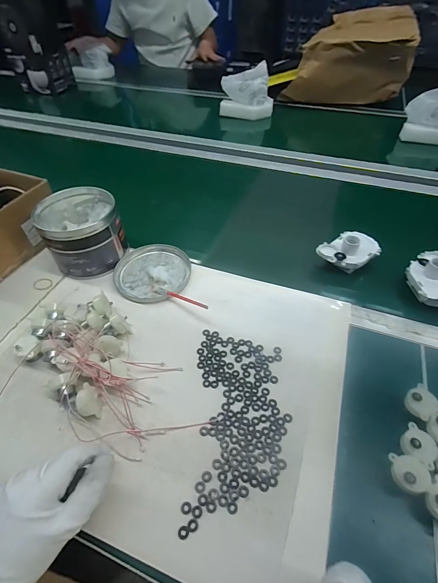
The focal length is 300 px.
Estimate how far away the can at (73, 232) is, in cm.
52.8
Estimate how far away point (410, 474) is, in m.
0.291
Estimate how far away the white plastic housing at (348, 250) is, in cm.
53.2
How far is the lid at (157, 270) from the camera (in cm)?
52.7
